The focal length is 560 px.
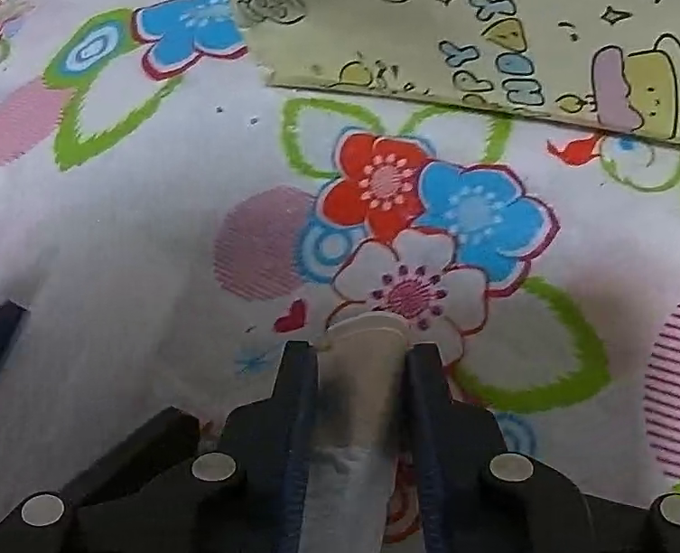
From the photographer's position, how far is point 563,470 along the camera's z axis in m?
0.114

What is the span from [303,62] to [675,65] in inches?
4.69

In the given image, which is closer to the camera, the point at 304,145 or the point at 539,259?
the point at 539,259

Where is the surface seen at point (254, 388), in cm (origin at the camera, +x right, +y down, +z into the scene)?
(-2.2, 2.8, 13.8)

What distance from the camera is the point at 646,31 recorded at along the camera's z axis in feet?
0.393

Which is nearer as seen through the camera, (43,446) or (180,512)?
(180,512)

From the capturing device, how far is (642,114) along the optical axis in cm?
14.4

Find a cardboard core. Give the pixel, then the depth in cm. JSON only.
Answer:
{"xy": [359, 380], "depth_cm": 12.1}

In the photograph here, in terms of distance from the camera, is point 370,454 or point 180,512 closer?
point 180,512

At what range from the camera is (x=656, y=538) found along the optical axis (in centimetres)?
6.4

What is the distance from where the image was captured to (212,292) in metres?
0.156

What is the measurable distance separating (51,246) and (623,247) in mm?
183

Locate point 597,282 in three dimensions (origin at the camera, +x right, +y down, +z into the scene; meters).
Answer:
(0.068, 0.003, 0.136)

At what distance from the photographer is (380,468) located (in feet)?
0.366

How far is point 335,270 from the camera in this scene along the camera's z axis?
0.152 meters

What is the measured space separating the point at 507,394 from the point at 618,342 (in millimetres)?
32

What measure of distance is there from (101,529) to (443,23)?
14.4 centimetres

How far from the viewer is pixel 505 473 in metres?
0.079
